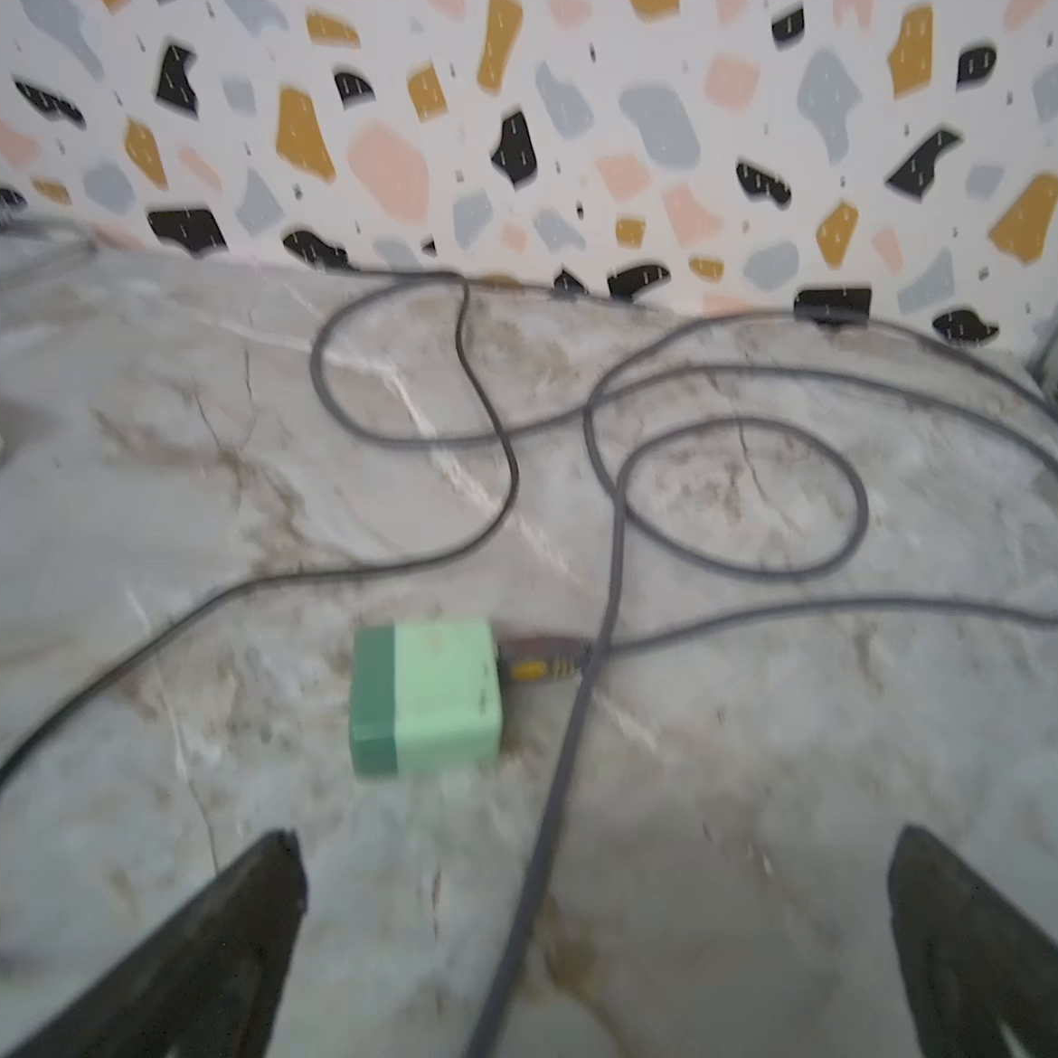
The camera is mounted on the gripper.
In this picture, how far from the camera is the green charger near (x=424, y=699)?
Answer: 0.183 m.
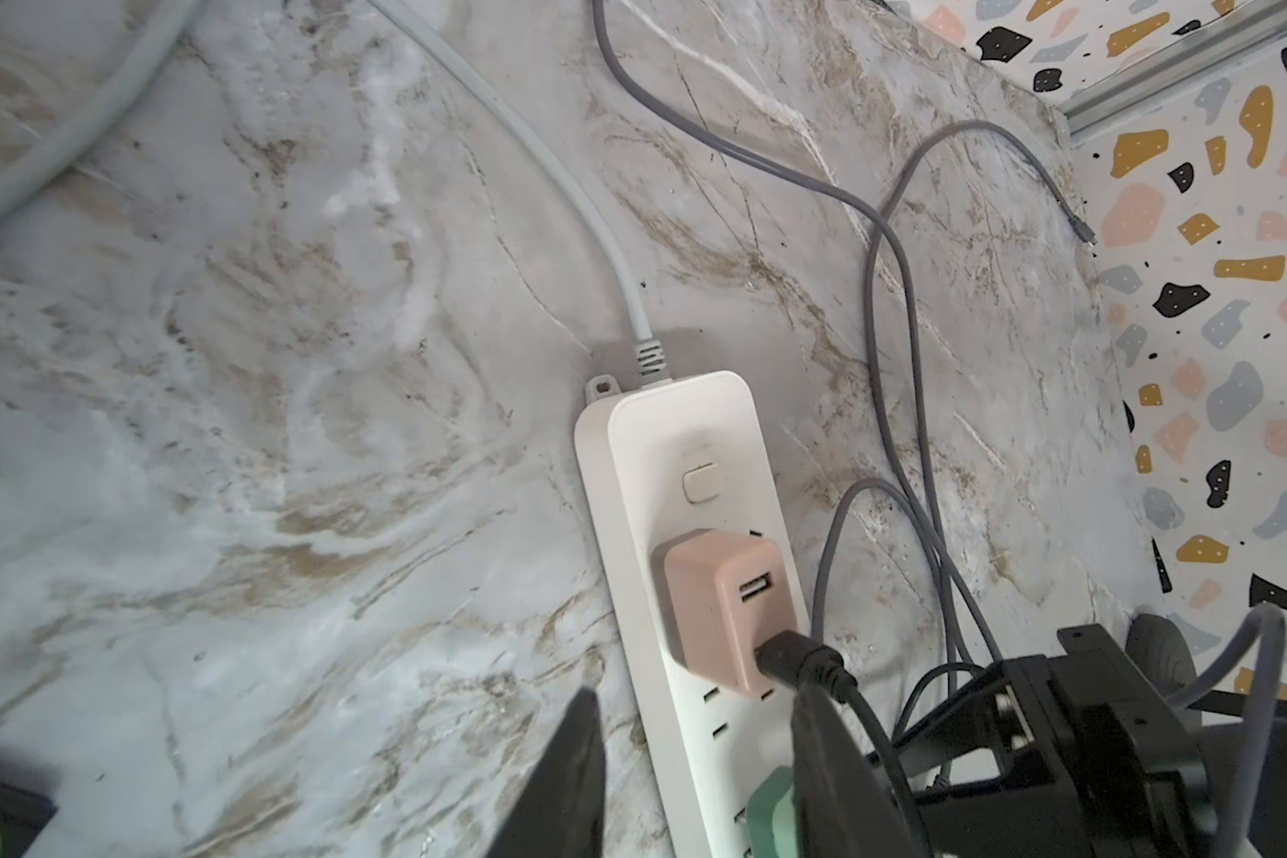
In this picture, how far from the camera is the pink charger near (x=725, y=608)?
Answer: 0.191 m.
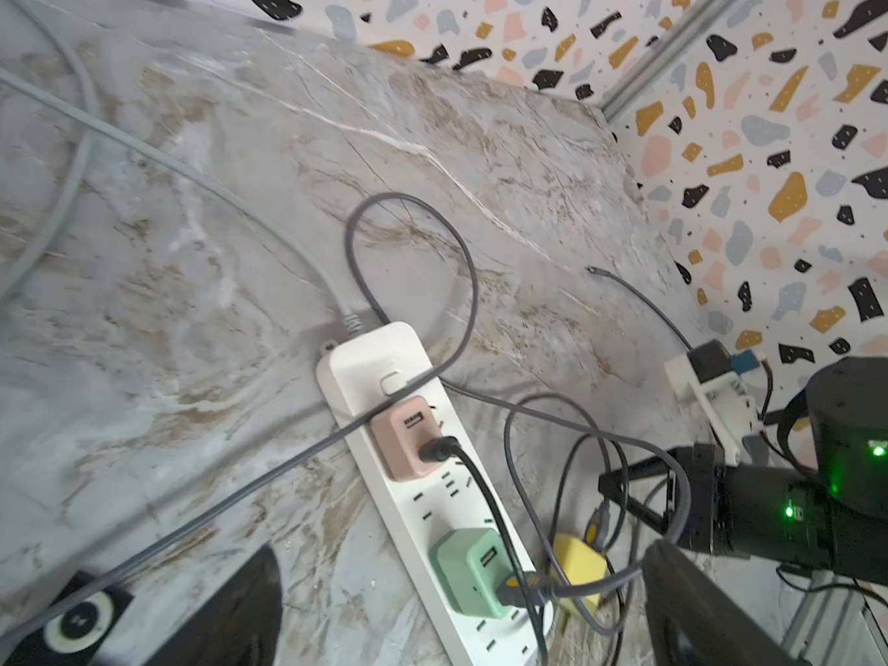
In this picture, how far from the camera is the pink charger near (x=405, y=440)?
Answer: 0.248 m.
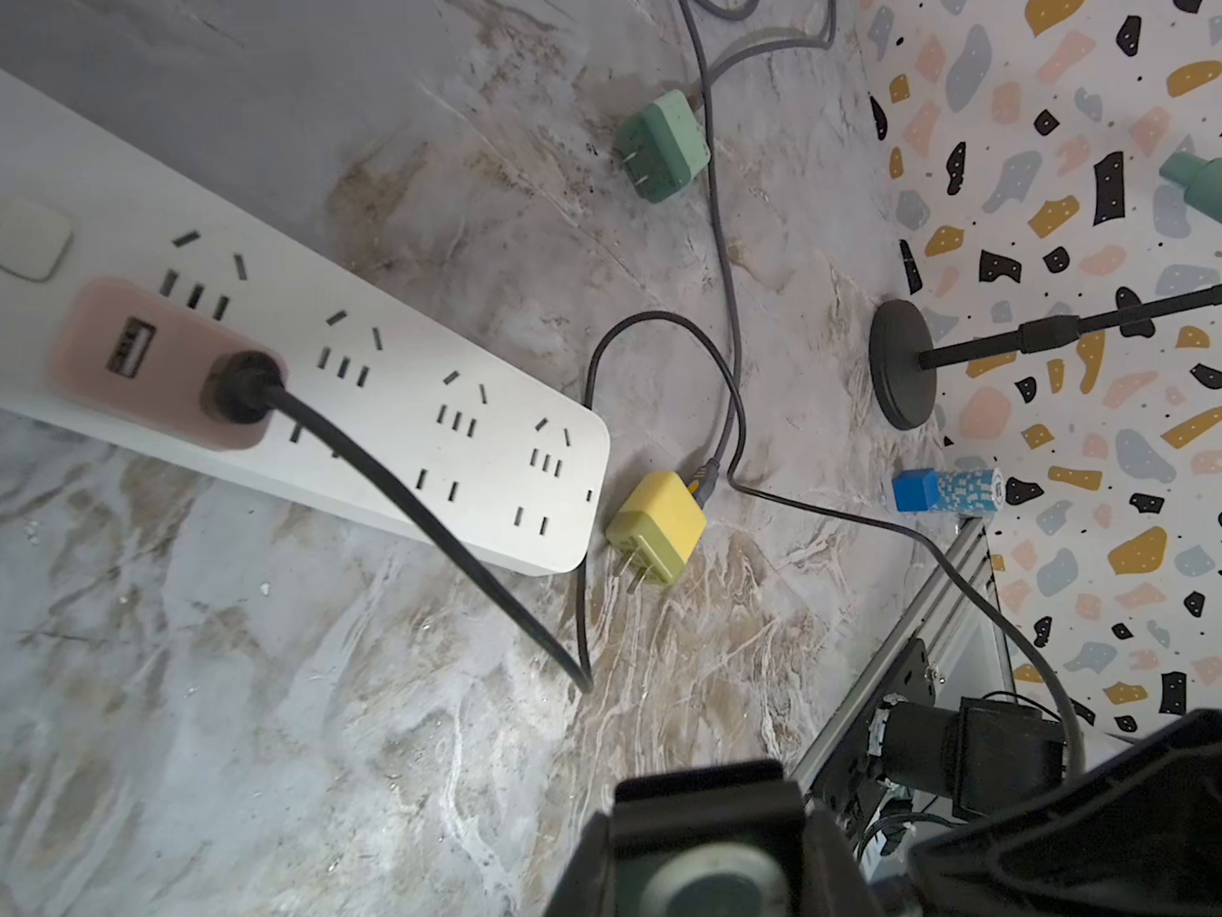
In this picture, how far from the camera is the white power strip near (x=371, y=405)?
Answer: 0.217 m.
